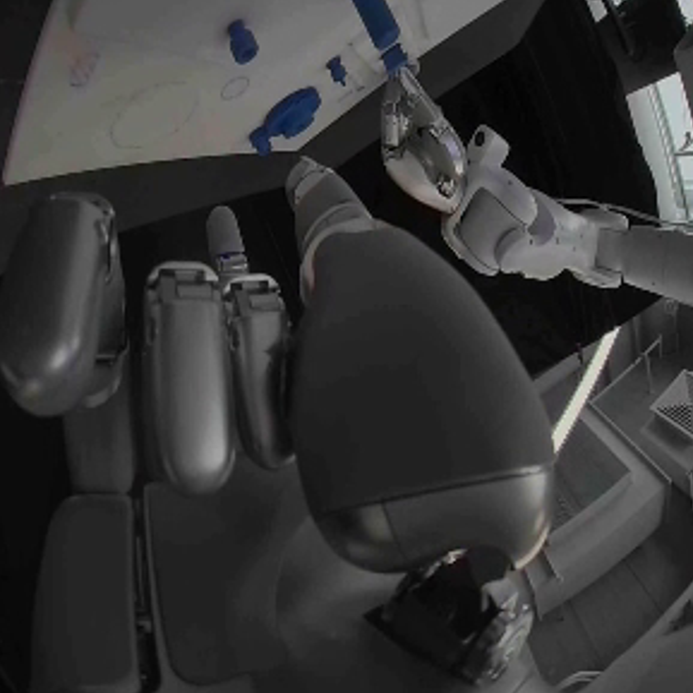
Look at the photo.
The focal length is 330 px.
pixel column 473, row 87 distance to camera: 43.7 inches
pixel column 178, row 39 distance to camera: 3.8 inches
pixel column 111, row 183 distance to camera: 7.7 inches
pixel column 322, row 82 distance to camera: 10.1 inches
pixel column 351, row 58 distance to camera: 9.6 inches
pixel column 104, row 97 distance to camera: 4.3 inches
